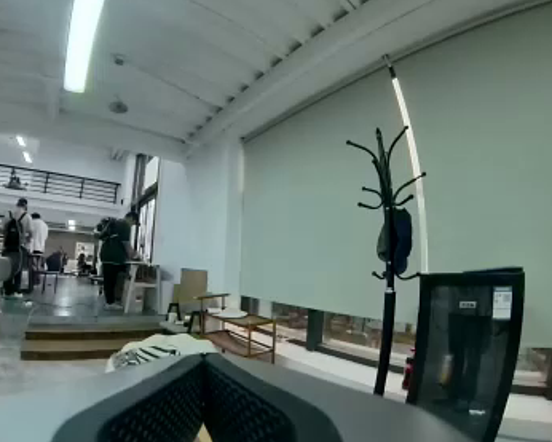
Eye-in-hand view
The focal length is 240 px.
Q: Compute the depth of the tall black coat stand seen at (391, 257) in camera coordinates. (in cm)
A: It's about 105.1 centimetres away.
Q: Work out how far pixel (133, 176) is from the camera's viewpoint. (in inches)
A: Approximately 192.3 inches.
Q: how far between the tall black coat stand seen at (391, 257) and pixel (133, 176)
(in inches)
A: It comes to 218.5 inches.
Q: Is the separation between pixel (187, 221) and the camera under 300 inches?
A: yes
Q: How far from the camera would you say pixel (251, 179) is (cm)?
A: About 258.5 centimetres from the camera.
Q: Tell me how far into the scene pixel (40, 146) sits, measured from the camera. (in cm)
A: Maybe 379.5 centimetres.
